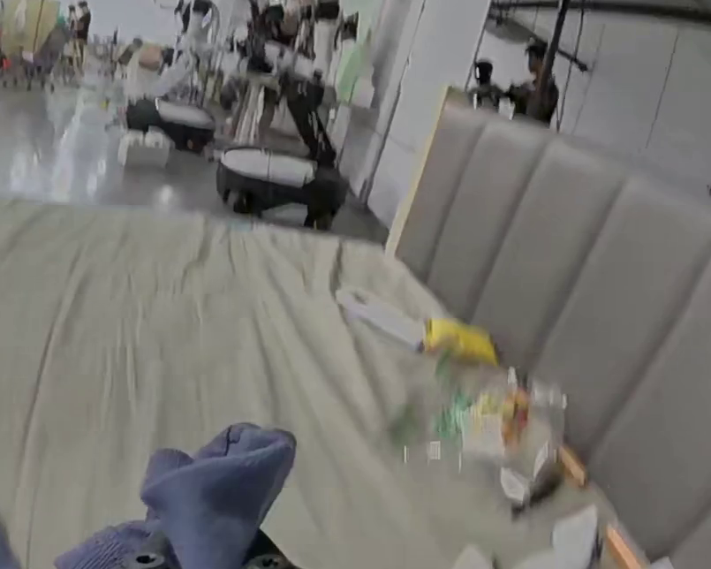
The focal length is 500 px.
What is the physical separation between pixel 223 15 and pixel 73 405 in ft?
13.27

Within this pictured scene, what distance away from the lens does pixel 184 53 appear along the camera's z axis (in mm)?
3461

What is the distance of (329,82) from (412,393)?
88.80 inches

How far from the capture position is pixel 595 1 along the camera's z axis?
6625mm

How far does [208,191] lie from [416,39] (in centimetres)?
172.6

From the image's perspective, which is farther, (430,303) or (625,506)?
(430,303)

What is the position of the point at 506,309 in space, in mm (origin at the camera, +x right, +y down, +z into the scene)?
(226, 34, 737)

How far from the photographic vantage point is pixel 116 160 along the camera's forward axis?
3077 millimetres

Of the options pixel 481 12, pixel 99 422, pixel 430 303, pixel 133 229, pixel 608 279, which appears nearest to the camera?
pixel 99 422

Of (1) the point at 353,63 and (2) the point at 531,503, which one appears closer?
(2) the point at 531,503

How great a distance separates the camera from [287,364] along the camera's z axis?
552 millimetres

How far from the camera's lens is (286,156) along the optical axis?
260.0 cm

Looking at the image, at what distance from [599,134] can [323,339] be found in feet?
26.06

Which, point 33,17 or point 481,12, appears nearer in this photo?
point 481,12

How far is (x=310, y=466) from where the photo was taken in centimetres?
41.6

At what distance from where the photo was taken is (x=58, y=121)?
3.79 metres

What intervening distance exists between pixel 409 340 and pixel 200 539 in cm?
61.5

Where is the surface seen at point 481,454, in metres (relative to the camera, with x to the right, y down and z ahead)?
(0.138, 0.171, 0.502)

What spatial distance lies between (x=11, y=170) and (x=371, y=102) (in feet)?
8.21

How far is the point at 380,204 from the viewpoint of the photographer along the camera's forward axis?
3327mm

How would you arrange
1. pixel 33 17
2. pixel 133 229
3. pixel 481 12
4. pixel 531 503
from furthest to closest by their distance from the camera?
pixel 33 17 > pixel 481 12 > pixel 133 229 > pixel 531 503

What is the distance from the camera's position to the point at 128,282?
602mm

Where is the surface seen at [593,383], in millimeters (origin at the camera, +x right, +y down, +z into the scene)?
(295, 112, 574)
